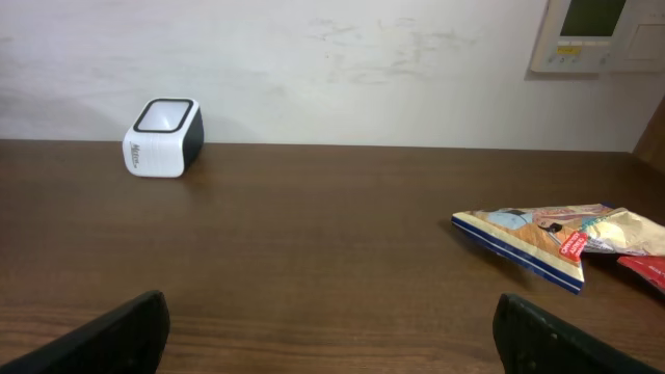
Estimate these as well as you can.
[request] Please tell me the depth of the spot at pixel (x=35, y=161) as seen from the camera.
[reply] roughly 55.2 cm
[request] Along the viewing direction, how far away is the spot at pixel (x=356, y=219)?
[reply] roughly 42.5 cm
[request] Estimate the distance between the camera and the spot at pixel (x=439, y=288).
[reply] roughly 32.7 cm
[request] Out of the spot at pixel (x=275, y=187) and the spot at pixel (x=90, y=242), which is closer in?
[reply] the spot at pixel (x=90, y=242)
[request] At what distance from the camera does the spot at pixel (x=446, y=341) appear?
[reply] roughly 27.7 cm
[request] How far apart are the spot at pixel (x=439, y=288) and the spot at pixel (x=90, y=242) in real space, point to point?
[reply] roughly 38.0 cm
[request] Are the camera and the spot at pixel (x=513, y=313) less than 4 cm apart? (yes/no)
[reply] no
